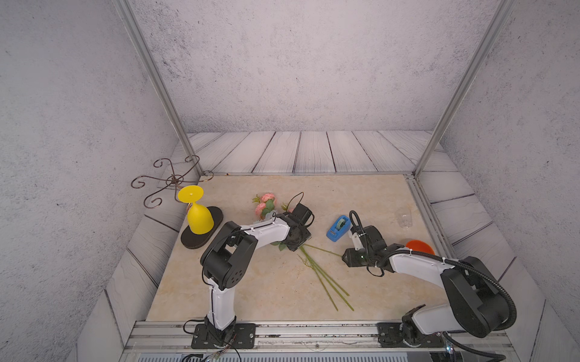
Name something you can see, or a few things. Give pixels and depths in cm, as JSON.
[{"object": "yellow plastic goblet", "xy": [199, 219], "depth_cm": 77.0}, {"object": "wrought iron scroll stand", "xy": [175, 180], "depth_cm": 77.4}]
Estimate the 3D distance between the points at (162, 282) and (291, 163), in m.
0.782
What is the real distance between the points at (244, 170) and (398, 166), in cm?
85.0
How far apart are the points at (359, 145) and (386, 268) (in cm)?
66.9
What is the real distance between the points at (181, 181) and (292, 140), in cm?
55.3
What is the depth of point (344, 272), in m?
0.893
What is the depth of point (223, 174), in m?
1.264
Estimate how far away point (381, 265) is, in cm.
66.5
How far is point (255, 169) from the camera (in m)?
1.266
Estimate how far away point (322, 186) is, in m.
1.184
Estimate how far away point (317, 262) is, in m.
0.911
